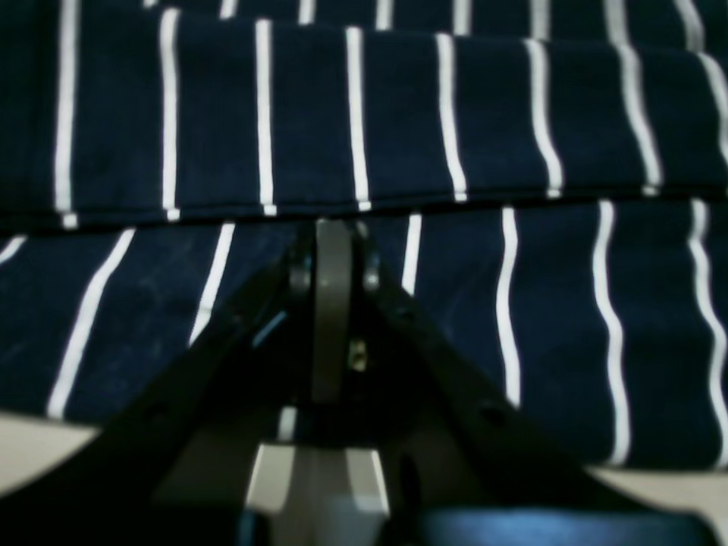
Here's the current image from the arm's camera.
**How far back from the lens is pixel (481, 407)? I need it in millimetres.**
66 millimetres

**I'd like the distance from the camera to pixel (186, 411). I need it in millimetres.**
60 millimetres

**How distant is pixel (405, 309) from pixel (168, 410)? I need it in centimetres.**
5.0 centimetres

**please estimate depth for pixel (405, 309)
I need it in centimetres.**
8.9 centimetres

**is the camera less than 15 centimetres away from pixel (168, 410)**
yes

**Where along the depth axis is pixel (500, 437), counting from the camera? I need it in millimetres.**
60 millimetres

